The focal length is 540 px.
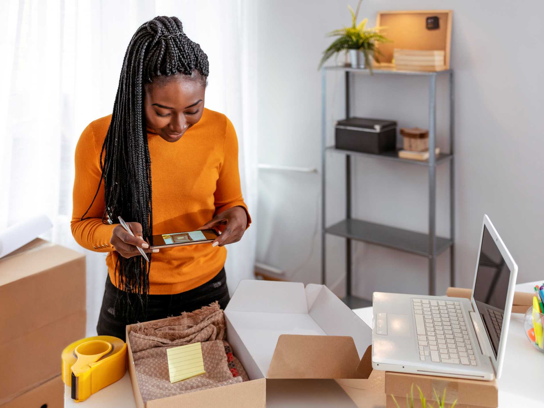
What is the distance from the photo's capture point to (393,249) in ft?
9.66

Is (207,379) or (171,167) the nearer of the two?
(207,379)

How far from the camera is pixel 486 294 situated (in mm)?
1131

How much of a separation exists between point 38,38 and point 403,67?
5.16ft

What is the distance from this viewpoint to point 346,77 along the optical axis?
9.31 ft

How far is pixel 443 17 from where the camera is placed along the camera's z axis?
8.11 feet

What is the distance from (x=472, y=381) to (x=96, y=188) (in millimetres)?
950

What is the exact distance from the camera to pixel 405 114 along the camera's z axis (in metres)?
2.71

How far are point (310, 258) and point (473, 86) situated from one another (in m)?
1.39

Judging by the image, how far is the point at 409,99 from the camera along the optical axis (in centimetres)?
268

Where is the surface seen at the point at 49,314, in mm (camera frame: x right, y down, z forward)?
(-732, 365, 1774)

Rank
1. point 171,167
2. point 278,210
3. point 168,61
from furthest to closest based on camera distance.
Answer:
point 278,210, point 171,167, point 168,61

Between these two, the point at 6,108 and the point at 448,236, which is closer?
the point at 6,108

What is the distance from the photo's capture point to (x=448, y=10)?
2.45 metres

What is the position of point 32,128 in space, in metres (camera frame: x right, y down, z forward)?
(-0.94, -0.30, 2.12)

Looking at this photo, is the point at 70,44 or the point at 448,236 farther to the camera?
the point at 448,236

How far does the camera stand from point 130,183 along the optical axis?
131 cm

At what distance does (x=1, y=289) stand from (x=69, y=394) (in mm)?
643

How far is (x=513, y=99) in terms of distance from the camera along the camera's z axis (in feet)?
7.81

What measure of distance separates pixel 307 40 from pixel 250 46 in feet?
1.11

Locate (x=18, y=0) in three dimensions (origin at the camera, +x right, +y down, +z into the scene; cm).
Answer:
(-91, -73, 194)

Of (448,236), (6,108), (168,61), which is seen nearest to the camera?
(168,61)

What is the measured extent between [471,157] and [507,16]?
2.11ft
